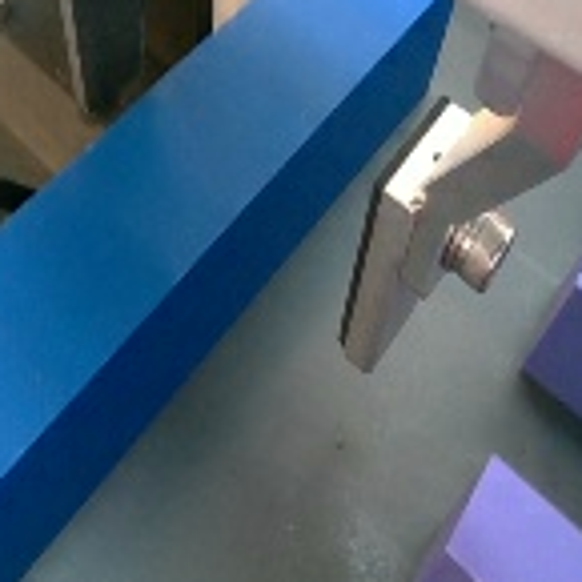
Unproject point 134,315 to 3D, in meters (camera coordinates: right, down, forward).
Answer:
(-0.033, 0.004, 0.129)

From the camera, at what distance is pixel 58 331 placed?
124 mm

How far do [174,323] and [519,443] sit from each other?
3.67 inches

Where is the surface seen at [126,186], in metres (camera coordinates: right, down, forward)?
(-0.039, -0.018, 0.143)

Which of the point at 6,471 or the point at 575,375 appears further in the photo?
the point at 575,375

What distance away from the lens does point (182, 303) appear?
14.1 centimetres

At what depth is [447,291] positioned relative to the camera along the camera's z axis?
0.19m

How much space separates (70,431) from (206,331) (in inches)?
1.83

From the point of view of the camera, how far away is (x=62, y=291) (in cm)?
12.9

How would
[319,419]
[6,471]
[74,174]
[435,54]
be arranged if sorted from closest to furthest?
1. [6,471]
2. [74,174]
3. [319,419]
4. [435,54]

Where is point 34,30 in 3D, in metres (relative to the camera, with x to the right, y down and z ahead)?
(-0.088, -0.068, 0.207)

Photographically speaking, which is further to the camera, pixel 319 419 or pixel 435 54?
pixel 435 54

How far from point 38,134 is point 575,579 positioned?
0.539 ft

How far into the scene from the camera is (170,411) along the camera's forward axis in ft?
0.52

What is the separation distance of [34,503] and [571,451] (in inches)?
5.28

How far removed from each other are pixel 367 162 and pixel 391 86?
0.071 ft

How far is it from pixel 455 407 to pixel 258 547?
2.39 inches

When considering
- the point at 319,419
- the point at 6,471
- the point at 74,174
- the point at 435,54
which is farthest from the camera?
the point at 435,54

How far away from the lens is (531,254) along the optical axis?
20.0cm

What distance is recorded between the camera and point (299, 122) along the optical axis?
159 mm

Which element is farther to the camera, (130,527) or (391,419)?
(391,419)

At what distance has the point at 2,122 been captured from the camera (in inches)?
7.34

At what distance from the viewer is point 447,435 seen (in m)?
0.17
